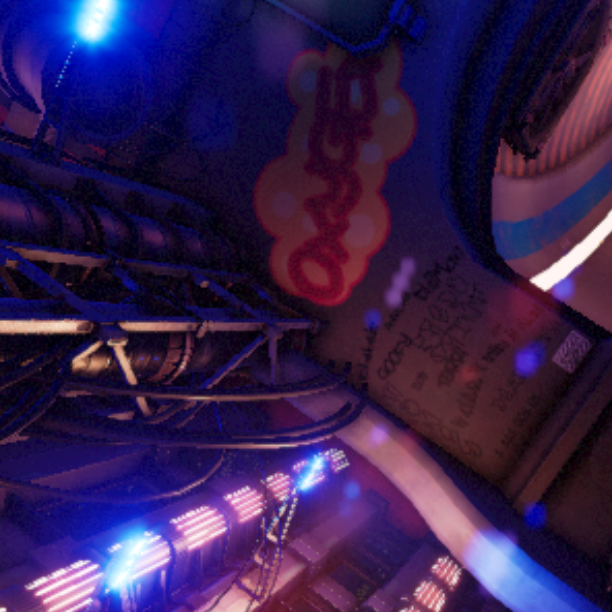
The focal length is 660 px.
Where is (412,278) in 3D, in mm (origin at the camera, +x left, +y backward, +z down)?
(-2863, -17422, -679)

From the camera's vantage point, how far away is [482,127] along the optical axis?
1927 centimetres

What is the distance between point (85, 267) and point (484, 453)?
1004 cm

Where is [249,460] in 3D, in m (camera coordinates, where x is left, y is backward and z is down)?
(1.58, -19.86, 4.63)

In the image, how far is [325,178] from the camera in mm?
18554

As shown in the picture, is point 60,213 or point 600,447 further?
point 600,447

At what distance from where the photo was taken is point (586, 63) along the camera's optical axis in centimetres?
2555

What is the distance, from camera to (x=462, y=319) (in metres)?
16.8

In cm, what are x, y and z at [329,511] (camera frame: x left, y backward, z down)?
(-69, -1821, 581)

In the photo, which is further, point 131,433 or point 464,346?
point 464,346

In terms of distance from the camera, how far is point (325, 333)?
18457 mm

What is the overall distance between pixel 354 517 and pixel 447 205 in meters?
8.86

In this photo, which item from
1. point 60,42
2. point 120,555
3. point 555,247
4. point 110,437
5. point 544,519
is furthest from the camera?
point 555,247

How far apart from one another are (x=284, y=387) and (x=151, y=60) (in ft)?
35.3

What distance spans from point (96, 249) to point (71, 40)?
533 centimetres

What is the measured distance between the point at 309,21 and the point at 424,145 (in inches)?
162

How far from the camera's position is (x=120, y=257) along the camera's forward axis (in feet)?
45.9

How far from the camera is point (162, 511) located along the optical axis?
14316 millimetres

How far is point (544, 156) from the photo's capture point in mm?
31428

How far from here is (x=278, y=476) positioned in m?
16.9

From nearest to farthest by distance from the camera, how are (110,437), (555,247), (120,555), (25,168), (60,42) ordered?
(120,555)
(110,437)
(25,168)
(60,42)
(555,247)

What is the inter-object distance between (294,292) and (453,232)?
15.5 ft

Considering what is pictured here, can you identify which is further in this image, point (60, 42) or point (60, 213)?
point (60, 42)
